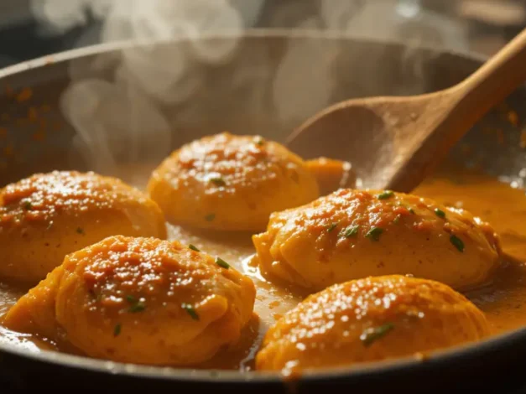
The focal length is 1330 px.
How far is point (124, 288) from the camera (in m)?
0.477
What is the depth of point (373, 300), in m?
0.453
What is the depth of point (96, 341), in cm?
47.4
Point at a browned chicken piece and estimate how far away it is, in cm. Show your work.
Position in the image: (138, 303)
Edge pixels: (16, 303), (252, 303)
Size in pixels = 252 - 16 = 236 px
True size ≈ 8.5 cm
Depth = focal length · true size / size in pixels = 1330 · 8.5 / 236 = 47.9 cm
